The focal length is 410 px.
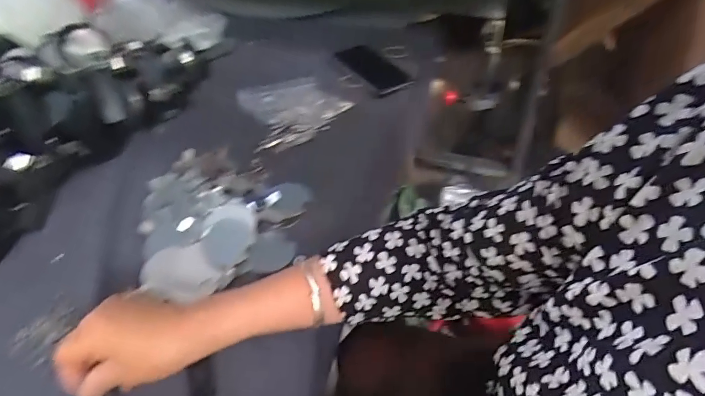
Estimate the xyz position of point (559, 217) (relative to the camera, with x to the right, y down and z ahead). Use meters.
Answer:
(0.128, 0.012, 0.253)

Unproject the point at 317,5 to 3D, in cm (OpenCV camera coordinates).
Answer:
(-7.6, -41.8, 88.2)

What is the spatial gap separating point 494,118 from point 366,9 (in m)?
0.471

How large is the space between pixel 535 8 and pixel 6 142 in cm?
113.8

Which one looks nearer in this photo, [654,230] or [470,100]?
[654,230]

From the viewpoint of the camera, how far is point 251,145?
0.600 metres

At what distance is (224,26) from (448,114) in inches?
23.76

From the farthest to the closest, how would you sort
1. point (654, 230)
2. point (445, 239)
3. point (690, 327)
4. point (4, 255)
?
1. point (4, 255)
2. point (445, 239)
3. point (654, 230)
4. point (690, 327)

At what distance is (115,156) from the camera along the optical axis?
561 mm

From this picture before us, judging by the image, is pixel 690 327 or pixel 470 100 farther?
pixel 470 100

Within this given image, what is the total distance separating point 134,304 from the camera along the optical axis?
308 millimetres

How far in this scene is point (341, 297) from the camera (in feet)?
1.113

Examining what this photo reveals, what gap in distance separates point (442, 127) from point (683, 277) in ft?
3.233

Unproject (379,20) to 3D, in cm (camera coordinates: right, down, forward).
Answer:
(5.5, -36.6, 83.6)

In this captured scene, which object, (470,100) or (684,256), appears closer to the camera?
(684,256)

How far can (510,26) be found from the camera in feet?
3.684

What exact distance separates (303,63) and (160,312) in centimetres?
59.4

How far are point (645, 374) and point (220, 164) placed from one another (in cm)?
46.8

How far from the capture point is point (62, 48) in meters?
0.614

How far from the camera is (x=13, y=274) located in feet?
1.456

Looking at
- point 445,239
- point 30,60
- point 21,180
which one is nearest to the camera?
point 445,239

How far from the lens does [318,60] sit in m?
0.772

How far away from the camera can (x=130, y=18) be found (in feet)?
2.537
